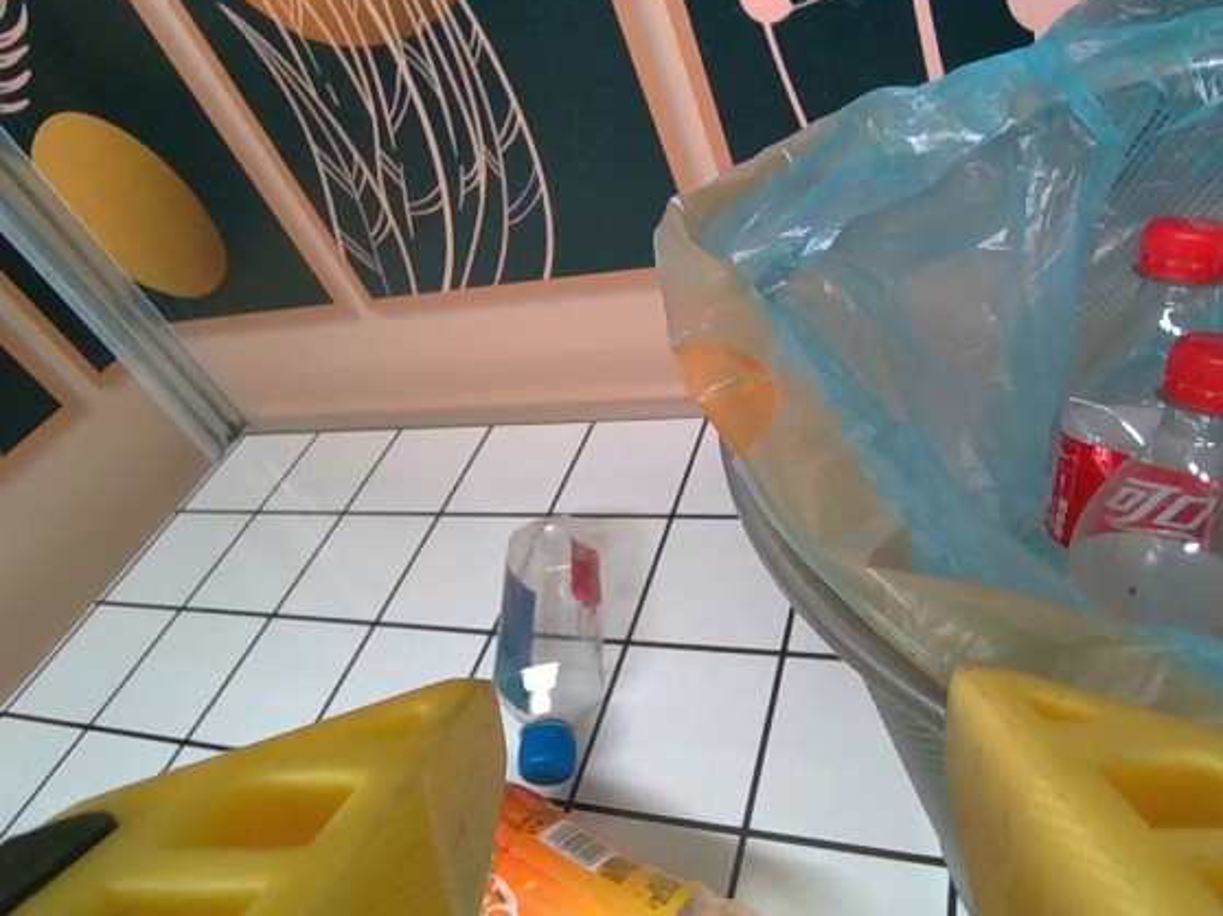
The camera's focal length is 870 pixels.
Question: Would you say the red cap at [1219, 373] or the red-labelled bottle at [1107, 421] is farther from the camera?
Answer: The farther one is the red-labelled bottle.

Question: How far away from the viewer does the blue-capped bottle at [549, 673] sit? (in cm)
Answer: Depth: 47.7 cm.

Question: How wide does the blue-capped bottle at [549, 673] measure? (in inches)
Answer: 2.3 in wide.

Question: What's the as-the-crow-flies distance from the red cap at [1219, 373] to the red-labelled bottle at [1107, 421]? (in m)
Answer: About 0.067 m.

